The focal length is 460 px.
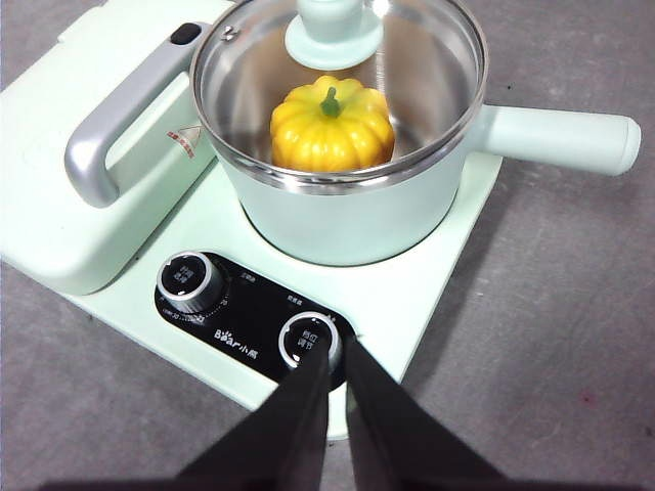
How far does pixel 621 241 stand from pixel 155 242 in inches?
13.03

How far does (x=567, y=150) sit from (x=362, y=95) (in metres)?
0.12

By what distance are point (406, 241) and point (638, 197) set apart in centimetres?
20.6

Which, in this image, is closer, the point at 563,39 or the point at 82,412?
the point at 82,412

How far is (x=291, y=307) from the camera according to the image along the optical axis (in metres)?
0.28

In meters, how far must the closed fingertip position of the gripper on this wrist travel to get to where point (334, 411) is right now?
0.14

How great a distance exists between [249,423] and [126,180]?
24.9 cm

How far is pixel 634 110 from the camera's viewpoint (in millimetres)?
397

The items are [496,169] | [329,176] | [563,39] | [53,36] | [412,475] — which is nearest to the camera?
[412,475]

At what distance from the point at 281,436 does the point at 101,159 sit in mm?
240

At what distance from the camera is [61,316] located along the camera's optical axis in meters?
0.35

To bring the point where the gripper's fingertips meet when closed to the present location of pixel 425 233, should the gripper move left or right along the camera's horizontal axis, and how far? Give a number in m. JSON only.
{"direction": "right", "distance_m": 0.055}

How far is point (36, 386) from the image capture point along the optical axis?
12.90 inches

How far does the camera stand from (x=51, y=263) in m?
0.27

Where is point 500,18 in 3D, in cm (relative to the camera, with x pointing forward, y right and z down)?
(47.1, 16.8, -22.9)

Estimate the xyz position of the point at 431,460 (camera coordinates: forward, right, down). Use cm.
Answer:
(7.0, 1.4, 3.3)

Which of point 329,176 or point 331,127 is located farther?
point 331,127

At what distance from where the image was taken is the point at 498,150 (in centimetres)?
25.9

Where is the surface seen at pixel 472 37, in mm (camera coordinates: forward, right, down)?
(248, 73, -111)

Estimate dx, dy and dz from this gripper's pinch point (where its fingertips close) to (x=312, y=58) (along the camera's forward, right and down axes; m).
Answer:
(0.107, -0.012, -0.122)

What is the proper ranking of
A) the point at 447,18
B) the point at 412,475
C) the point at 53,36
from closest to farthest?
the point at 412,475, the point at 447,18, the point at 53,36

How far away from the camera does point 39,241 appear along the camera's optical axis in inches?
10.97

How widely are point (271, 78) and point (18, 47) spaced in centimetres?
41.4

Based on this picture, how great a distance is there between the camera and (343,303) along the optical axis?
0.28 metres

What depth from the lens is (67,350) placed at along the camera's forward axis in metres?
0.34

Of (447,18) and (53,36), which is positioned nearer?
(447,18)

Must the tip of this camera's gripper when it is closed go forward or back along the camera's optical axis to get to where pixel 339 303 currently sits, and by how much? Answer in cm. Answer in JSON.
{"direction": "forward", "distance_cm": 15.5}
